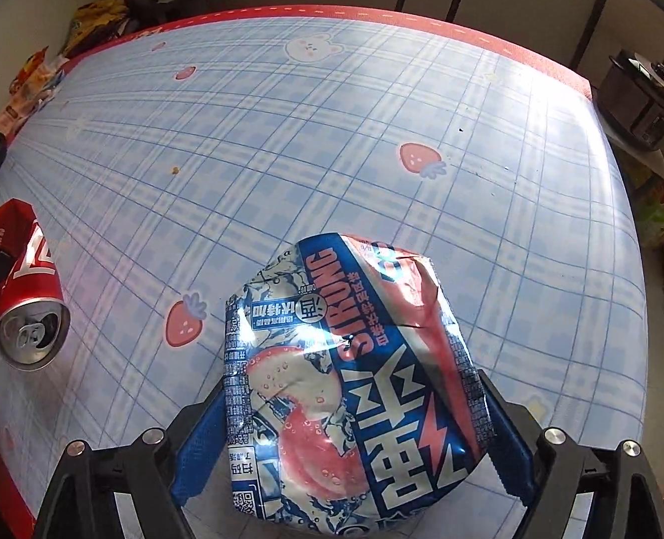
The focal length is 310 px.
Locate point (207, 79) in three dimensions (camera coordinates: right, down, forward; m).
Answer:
(-0.123, -0.186, 0.239)

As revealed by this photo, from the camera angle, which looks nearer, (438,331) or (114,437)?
(438,331)

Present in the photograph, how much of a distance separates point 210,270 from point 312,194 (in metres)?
0.070

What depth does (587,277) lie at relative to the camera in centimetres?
12.2

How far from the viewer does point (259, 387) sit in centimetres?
9.3

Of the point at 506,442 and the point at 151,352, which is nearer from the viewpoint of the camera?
the point at 506,442

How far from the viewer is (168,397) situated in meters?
0.135

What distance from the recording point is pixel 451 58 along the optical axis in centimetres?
21.2

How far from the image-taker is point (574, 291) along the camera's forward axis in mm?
122

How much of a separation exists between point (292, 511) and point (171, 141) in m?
0.252

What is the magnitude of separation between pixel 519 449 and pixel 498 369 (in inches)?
2.46

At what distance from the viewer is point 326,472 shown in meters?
0.076

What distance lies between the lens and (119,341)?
0.150 m

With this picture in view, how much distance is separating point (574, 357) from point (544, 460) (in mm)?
79

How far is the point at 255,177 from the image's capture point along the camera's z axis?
0.585 feet

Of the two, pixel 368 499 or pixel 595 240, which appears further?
pixel 595 240

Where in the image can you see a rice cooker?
(642, 91)

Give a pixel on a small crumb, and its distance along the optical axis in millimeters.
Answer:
(174, 170), 193 millimeters

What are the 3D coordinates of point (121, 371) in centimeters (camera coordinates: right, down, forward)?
(-12.6, 5.7, 14.3)
